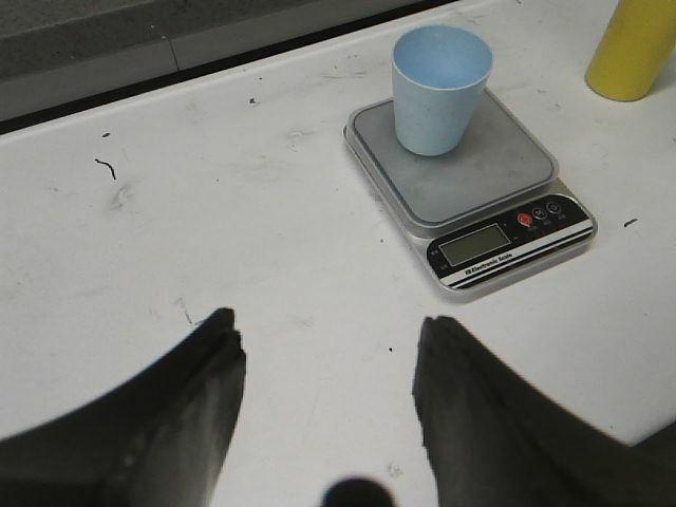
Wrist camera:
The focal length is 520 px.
From where the camera sits, does pixel (x=194, y=409) lie nearer than pixel (x=459, y=120)? Answer yes or no.

Yes

From where the camera sits, does pixel (x=635, y=443) lie nearer than pixel (x=644, y=151)? Answer yes or no.

Yes

From where the camera sits, does pixel (x=367, y=212) lie nearer than pixel (x=42, y=444)? Answer yes or no.

No

Estimate how far from the lens pixel (x=357, y=31) is. No need to be exact. Reply in plain English.

61 centimeters, roughly.

